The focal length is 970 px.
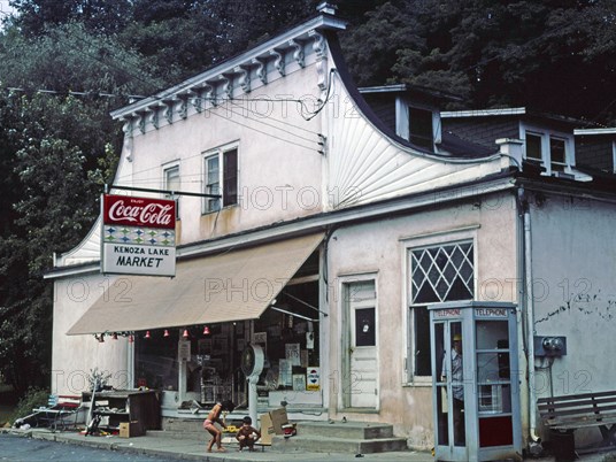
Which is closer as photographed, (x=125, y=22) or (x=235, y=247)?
(x=235, y=247)

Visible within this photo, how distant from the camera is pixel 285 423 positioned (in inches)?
717

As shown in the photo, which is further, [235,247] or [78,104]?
[78,104]

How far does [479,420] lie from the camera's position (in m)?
14.1

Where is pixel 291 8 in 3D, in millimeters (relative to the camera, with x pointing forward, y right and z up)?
(44759, -764, 10207)

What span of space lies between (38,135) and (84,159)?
87.3 inches

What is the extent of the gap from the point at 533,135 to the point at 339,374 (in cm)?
637

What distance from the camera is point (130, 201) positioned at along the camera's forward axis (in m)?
20.2

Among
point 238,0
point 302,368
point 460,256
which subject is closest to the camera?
point 460,256

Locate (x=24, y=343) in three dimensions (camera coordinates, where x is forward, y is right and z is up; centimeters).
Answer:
(3106, -900, -356)

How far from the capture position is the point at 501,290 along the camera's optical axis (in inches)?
601

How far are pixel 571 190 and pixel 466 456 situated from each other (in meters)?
4.58

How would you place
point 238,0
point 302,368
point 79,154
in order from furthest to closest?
point 238,0
point 79,154
point 302,368

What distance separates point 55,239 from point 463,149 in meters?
14.9

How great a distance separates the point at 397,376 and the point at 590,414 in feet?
11.5

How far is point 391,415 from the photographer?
17003mm

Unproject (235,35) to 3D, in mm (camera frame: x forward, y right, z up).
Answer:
(45347, -3391, 9107)

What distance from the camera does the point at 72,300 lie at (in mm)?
27141

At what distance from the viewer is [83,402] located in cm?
2443

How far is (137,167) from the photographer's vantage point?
2592 centimetres

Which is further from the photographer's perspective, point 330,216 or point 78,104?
point 78,104

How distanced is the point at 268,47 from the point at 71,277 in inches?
396

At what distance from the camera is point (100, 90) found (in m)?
38.4
